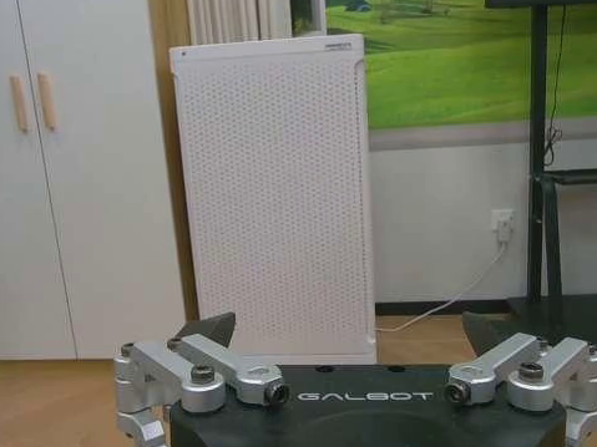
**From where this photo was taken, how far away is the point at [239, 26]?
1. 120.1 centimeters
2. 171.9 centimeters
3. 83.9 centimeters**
2. 171.9 centimeters

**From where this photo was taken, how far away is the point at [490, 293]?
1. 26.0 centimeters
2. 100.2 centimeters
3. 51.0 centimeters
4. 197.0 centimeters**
4. 197.0 centimeters

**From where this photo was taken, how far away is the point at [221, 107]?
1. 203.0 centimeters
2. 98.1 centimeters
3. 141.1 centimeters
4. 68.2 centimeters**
3. 141.1 centimeters

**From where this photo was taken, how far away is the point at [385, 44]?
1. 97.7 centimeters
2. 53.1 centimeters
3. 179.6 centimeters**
3. 179.6 centimeters

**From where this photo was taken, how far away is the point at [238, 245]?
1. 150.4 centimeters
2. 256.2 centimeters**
1. 150.4 centimeters

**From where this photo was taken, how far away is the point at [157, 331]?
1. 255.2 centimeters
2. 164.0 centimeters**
2. 164.0 centimeters

